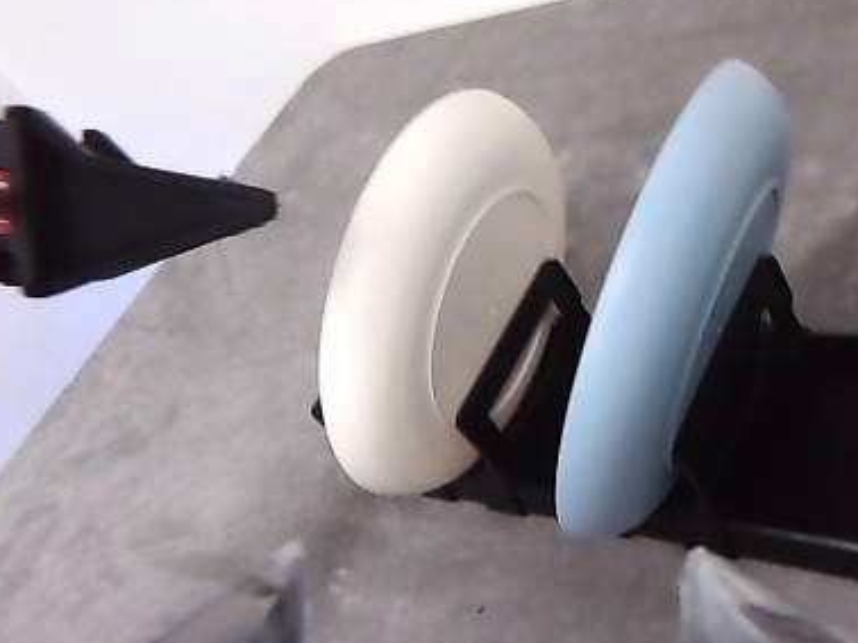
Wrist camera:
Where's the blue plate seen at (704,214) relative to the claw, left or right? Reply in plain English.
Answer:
The blue plate seen at (704,214)? right.
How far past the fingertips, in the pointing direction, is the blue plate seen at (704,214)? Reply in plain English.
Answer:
The blue plate seen at (704,214): 21.0 cm.
